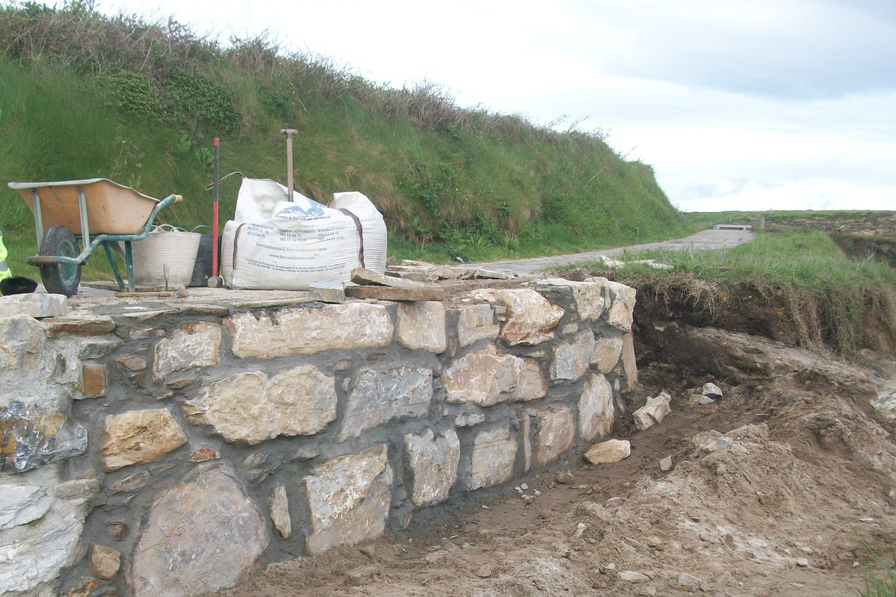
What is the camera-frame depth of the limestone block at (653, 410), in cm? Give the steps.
Opposite edges: (669, 395), (636, 427)
Actual size across the view ≈ 27.1 cm
Apparent size = √((669 − 636)² + (427 − 395)²) = 46 px
Focal length ≈ 720 px
Distance = focal length × actual size ÷ apparent size = 720 × 27.1 ÷ 46 = 424.2 cm
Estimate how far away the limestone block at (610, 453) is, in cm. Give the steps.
Opposite edges: (583, 455), (630, 448)
Actual size across the view ≈ 26.3 cm
Apparent size = √((630 − 583)² + (455 − 448)²) = 48 px
Distance = focal length × actual size ÷ apparent size = 720 × 26.3 ÷ 48 = 394.5 cm
